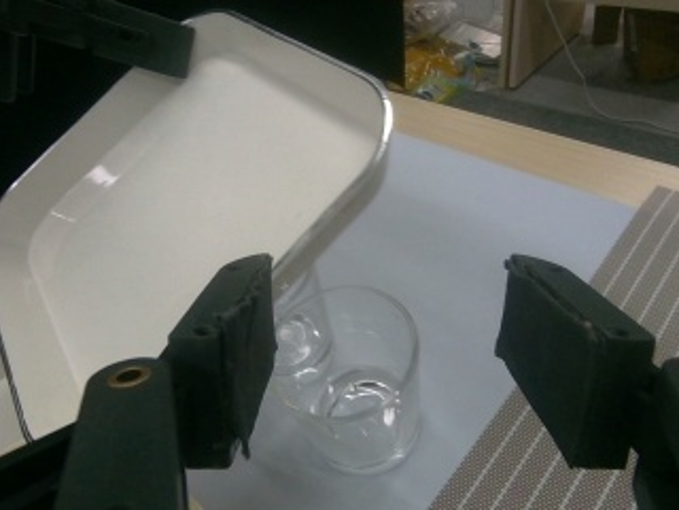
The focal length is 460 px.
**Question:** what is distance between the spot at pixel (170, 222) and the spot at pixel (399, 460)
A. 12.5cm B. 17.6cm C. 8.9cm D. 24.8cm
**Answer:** B

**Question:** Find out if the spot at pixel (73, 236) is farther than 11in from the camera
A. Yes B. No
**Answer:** B

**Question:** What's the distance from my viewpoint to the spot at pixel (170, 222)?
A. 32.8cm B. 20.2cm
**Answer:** B

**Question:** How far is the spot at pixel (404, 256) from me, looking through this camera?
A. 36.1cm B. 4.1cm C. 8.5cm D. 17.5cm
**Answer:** A

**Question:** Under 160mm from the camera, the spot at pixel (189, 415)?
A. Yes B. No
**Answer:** A

